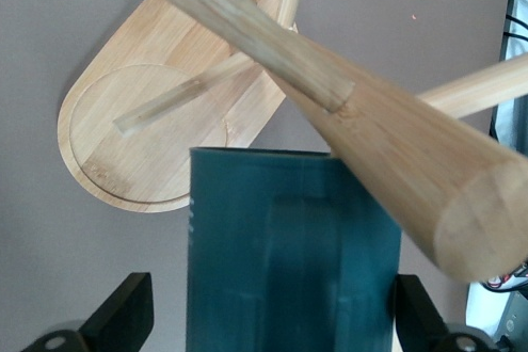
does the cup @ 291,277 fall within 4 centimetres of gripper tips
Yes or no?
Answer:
no
